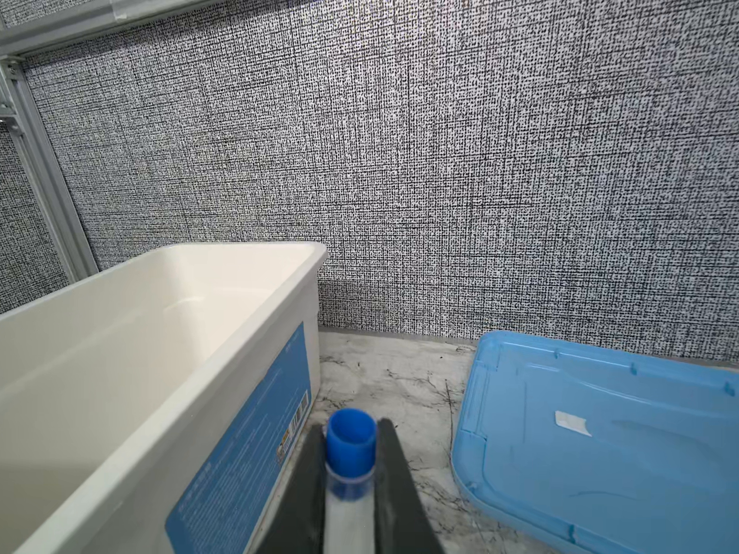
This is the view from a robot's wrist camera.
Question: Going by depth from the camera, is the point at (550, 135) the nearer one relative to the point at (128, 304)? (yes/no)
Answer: no

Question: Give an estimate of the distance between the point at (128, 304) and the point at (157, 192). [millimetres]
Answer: 310 millimetres

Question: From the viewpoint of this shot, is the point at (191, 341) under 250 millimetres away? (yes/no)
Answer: no

